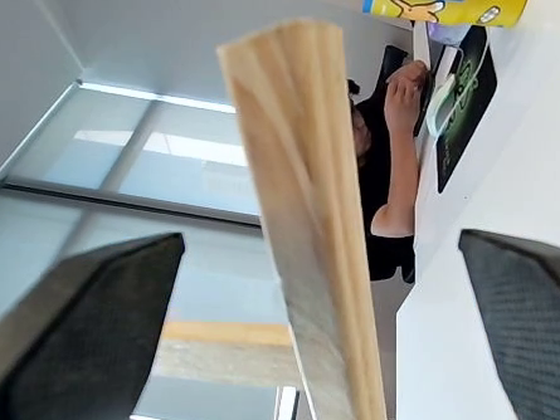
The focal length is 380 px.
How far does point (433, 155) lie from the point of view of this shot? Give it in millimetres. Approx. 800 mm.
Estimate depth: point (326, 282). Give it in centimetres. Approx. 7.3 cm.
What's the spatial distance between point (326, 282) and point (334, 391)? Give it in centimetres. Approx. 3.0 cm.
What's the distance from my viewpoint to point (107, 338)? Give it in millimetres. Approx. 67 mm.
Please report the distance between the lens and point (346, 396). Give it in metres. Approx. 0.084 m.
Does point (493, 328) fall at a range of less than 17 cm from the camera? Yes.
